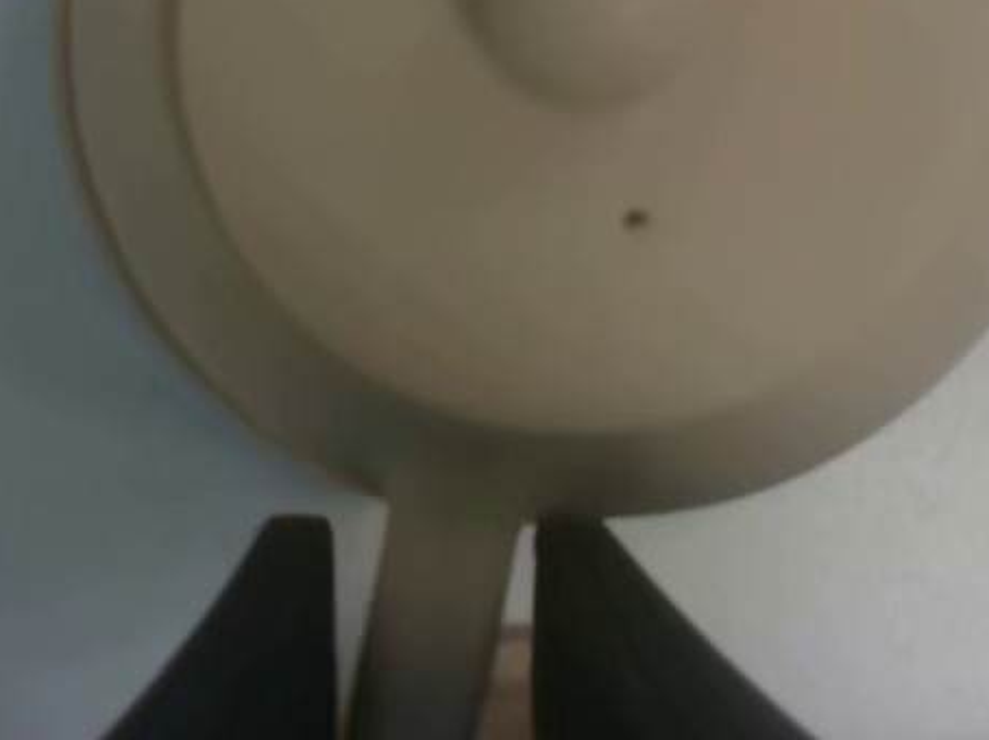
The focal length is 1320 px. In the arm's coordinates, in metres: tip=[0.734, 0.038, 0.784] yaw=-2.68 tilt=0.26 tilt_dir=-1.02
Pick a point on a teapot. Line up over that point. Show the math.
Teapot: pixel (615, 131)
Where the gripper would land: (440, 416)
Error right in the image ≈ 0.018 m
Error up in the image ≈ 0.037 m
Image right, in the arm's axes = (cos(yaw), sin(yaw)) = (cos(-2.68), sin(-2.68)) = (-0.895, -0.445)
Image up, in the arm's axes = (-sin(yaw), cos(yaw)) = (0.445, -0.895)
Move = error right × image right + error up × image up = 0.018 × (-0.895, -0.445) + 0.037 × (0.445, -0.895) = (0.000, -0.041) m
New position = tip + move = (0.734, 0.038) + (0.000, -0.041) = (0.734, -0.003) m
Length of the move = √(0.000² + (-0.041)²) = 0.041 m
Lined up to begin with (within 0.02 m)? 0.041 ≥ 0.02, so no
